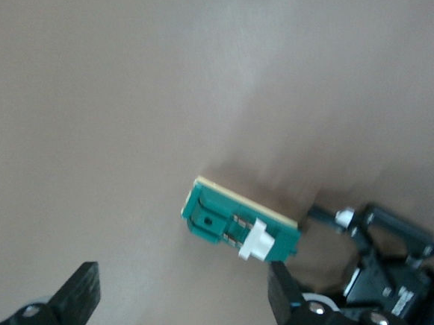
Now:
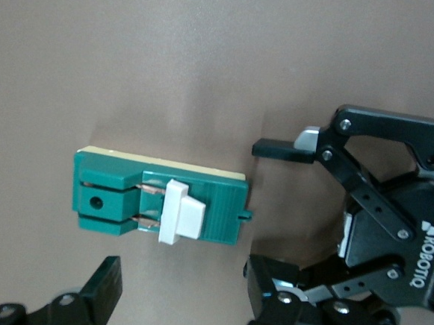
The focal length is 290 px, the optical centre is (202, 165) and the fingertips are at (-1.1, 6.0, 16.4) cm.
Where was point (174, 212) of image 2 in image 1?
[254, 240]
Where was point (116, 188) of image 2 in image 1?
[223, 216]
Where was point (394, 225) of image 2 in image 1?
[382, 284]
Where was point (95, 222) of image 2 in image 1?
[203, 232]
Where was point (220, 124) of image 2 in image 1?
[291, 188]
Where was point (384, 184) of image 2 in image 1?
[384, 258]
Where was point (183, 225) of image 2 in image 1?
[257, 250]
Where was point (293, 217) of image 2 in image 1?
[320, 258]
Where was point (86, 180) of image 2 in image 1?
[207, 206]
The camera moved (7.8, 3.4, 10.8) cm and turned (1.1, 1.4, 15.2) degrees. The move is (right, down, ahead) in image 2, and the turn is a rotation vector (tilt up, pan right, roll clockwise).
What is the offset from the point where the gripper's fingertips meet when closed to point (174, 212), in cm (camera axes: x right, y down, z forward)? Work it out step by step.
Same point in image 1: (254, 240)
Lens distortion: small
With the camera's turn undone = (254, 240) rotated by (-1.1, -1.4, -15.2) degrees = (266, 230)
Disparity in x = 266 - 174 = 92 px
Pixels from centre = 266 - 202 = 64 px
Depth = (focal length × move right - pixels from centre × move ahead) / disparity = (290 × 7.8 - 64 × 10.8) / 92 = (2262 - 691.2) / 92 = 1570.8 / 92 = 17.1 cm
Right of the camera = (x - centre x) × depth / focal length = (174 - 202) × 17.1 / 290 = -1.7 cm
Down from the camera = (y - centre y) × depth / focal length = (212 - 165) × 17.1 / 290 = 2.8 cm
Offset = (right, down, depth) - fingertips = (-1.7, 2.8, 17.1) - (-1.1, 6.0, 16.4) = (-0.6, -3.2, 0.7) cm
Between the fingers? no
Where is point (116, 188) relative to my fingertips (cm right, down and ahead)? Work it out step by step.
Same point in image 1: (223, 216)
Lens distortion: small
With the camera's turn undone = (223, 216) rotated by (-1.1, -1.4, -15.2) degrees = (229, 215)
Disparity in x = 229 - 116 = 113 px
Pixels from centre = 229 - 202 = 27 px
Depth = (focal length × move right - pixels from centre × move ahead) / disparity = (290 × 7.8 - 27 × 10.8) / 113 = (2262 - 291.6) / 113 = 1970.4 / 113 = 17.4 cm
Right of the camera = (x - centre x) × depth / focal length = (116 - 202) × 17.4 / 290 = -5.2 cm
Down from the camera = (y - centre y) × depth / focal length = (188 - 165) × 17.4 / 290 = 1.4 cm
Offset = (right, down, depth) - fingertips = (-5.2, 1.4, 17.4) - (-1.1, 6.0, 16.4) = (-4.1, -4.6, 1.0) cm
Between the fingers? no
